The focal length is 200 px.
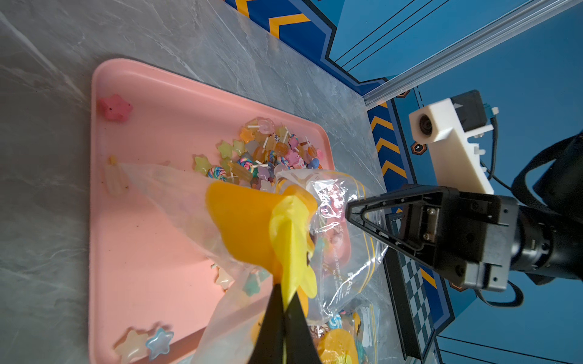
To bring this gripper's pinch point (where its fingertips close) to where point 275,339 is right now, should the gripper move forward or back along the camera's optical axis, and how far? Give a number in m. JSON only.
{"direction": "back", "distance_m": 0.033}

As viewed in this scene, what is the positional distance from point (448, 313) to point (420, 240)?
0.649 m

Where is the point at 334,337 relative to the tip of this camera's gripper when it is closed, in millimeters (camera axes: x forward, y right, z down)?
(193, 69, 160)

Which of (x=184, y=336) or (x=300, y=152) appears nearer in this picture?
(x=184, y=336)

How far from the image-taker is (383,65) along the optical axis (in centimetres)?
62.3

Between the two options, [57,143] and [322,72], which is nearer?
[57,143]

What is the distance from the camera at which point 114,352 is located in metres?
0.154

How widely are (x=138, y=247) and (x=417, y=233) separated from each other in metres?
0.248

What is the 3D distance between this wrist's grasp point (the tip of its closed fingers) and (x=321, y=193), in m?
0.096

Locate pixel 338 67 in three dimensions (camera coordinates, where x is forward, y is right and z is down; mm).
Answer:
(601, 156, -307)

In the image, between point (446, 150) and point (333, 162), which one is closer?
point (446, 150)

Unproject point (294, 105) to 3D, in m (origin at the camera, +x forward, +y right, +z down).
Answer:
(0.411, 0.017, -0.139)

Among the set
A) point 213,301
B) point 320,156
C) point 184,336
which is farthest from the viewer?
point 320,156

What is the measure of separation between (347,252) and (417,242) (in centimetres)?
6.3

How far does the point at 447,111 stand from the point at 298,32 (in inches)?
15.79

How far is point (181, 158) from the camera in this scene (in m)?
0.226

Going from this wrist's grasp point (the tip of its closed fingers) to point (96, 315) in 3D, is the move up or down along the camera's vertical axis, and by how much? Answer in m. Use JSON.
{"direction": "down", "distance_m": 0.044}

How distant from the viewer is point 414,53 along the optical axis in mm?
593

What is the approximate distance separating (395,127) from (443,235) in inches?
25.35

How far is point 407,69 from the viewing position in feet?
2.169

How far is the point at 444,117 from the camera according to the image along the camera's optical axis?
0.569 ft

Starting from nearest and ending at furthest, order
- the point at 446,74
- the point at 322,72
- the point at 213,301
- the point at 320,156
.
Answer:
the point at 213,301 < the point at 320,156 < the point at 322,72 < the point at 446,74

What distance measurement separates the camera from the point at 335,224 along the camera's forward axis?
17.9 centimetres

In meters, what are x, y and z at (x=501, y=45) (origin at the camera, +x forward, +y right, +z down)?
(0.540, 0.572, -0.330)

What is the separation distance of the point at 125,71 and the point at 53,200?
12.9 centimetres

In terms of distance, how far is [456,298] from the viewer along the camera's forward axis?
0.594 metres

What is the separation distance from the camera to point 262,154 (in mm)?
296
